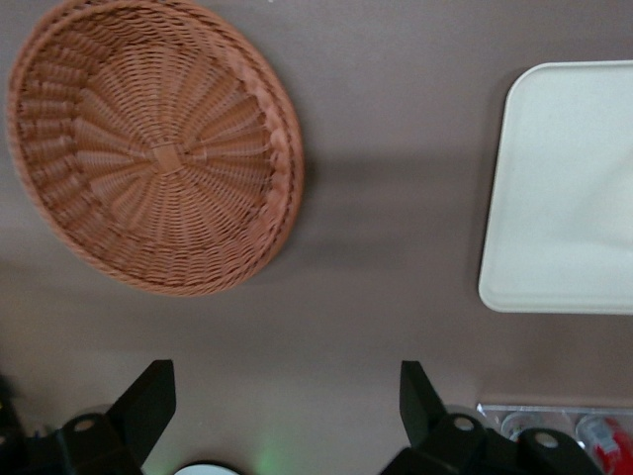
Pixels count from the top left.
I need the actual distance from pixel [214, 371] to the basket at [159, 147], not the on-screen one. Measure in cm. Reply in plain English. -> About 31.0 cm apart.
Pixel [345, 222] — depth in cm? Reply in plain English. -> It's roughly 43.4 cm from the lens.
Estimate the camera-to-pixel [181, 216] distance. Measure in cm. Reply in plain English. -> It's roughly 43.2 cm from the lens.
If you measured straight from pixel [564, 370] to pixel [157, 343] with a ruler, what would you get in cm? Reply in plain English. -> 53.7 cm or so.
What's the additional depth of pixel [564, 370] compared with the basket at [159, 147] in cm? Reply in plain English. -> Around 8.4 cm deeper.
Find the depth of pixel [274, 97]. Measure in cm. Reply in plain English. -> 33.5 cm or so.
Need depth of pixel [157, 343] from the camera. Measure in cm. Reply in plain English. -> Its depth is about 52.5 cm.
